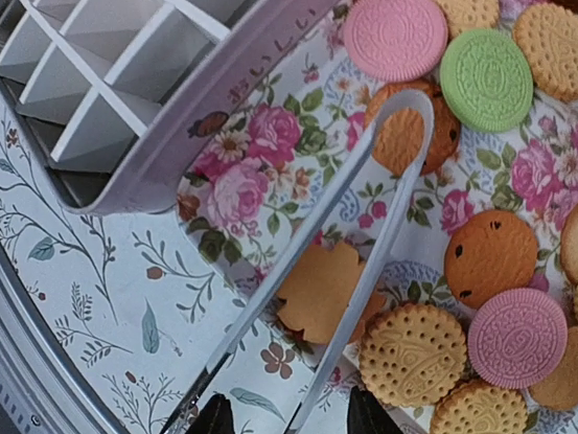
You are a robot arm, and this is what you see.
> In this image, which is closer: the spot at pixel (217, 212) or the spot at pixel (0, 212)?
It looks like the spot at pixel (217, 212) is nearer.
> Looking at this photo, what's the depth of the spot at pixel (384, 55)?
134 mm.
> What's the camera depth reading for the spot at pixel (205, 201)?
About 164 mm.
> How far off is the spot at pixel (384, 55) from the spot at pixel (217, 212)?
Close to 102 mm.
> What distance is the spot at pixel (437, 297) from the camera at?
Estimated at 142 mm.
